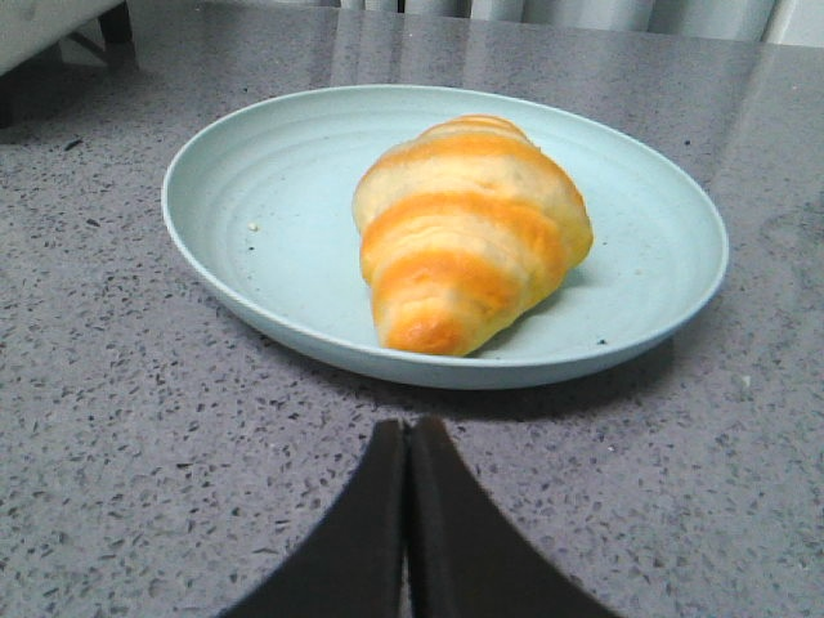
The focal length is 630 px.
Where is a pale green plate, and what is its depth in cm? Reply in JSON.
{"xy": [259, 187], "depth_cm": 26.9}
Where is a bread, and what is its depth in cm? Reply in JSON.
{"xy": [473, 222], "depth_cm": 19.3}
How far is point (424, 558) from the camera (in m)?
0.078
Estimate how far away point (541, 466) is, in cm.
17.1
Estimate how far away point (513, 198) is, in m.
0.198
